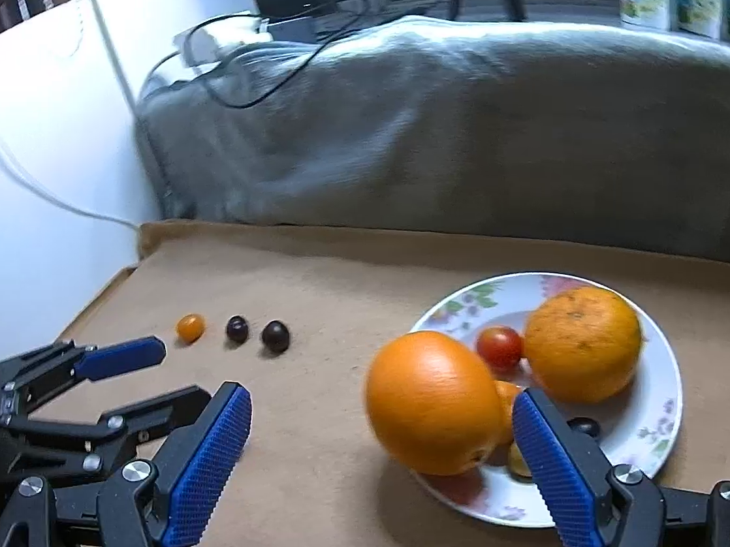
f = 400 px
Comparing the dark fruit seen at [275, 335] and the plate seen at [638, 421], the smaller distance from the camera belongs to the plate.
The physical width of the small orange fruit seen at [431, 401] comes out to 0.060 metres.
